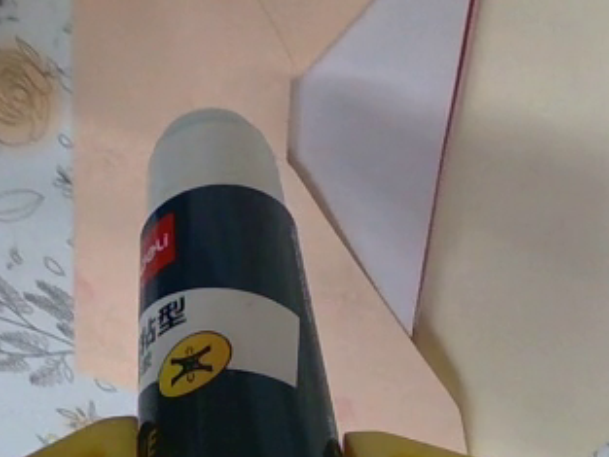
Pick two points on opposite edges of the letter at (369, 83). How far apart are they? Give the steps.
Physical size ≈ 3.3 cm
Edge pixels: (307, 72), (454, 100)
Size in pixels = sqrt((454 - 307)^2 + (100 - 72)^2) = 150 px
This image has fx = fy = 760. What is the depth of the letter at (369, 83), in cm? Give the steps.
Distance from the camera = focal length * physical size / size in pixels = 760 * 3.3 / 150 = 16.7 cm
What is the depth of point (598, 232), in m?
0.155
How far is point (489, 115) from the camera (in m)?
0.158
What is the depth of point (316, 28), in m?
0.167
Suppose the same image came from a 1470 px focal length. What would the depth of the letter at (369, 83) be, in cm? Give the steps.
Distance from the camera = focal length * physical size / size in pixels = 1470 * 3.3 / 150 = 32.3 cm
